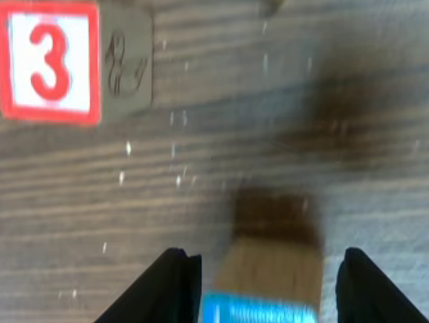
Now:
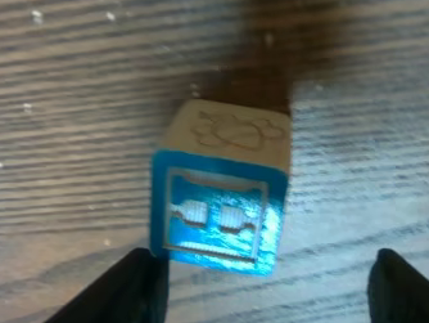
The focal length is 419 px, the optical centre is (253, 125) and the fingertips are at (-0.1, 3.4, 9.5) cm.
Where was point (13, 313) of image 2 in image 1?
out of view
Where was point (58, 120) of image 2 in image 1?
[128, 259]
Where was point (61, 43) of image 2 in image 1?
[137, 198]
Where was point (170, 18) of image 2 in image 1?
[225, 184]
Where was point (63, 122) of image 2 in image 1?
[132, 261]
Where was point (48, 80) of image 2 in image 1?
[124, 226]
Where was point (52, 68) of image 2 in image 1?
[128, 217]
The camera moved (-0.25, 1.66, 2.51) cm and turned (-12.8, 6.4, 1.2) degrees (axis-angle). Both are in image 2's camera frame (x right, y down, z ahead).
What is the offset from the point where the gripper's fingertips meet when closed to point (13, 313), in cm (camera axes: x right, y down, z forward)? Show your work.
Same point in image 1: out of view, so can't triangulate
Depth: about 15.7 cm
Right of the camera = (x - centre x) * depth / focal length = (13 - 253) * 15.7 / 419 = -9.0 cm
Down from the camera = (y - centre y) * depth / focal length = (313 - 125) * 15.7 / 419 = 7.0 cm
From the fingertips = (right, down, depth) - fingertips = (-9.0, 7.0, 15.7) - (-0.1, 3.4, 9.5) = (-8.9, 3.6, 6.2) cm
Is that point where the fingertips would close? no
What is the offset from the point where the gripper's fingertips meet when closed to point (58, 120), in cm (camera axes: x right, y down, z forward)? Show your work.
Same point in image 1: (128, 259)
Lens distortion: small
Without the rotation = (128, 259) rotated by (12.8, -6.4, -1.2) degrees = (84, 167)
Disparity in y = 167 - 120 = 47 px
Pixels from centre = 167 - 125 = 42 px
Depth = (focal length * move down - pixels from centre * move ahead) / disparity = (419 * 1.66 - 42 * 2.51) / 47 = (695.54 - 105.42) / 47 = 590.12 / 47 = 12.6 cm
Right of the camera = (x - centre x) * depth / focal length = (58 - 253) * 12.6 / 419 = -5.9 cm
Down from the camera = (y - centre y) * depth / focal length = (120 - 125) * 12.6 / 419 = -0.2 cm
From the fingertips = (right, down, depth) - fingertips = (-5.9, -0.2, 12.6) - (-0.1, 3.4, 9.5) = (-5.8, -3.6, 3.1) cm
Is that point where the fingertips would close? no
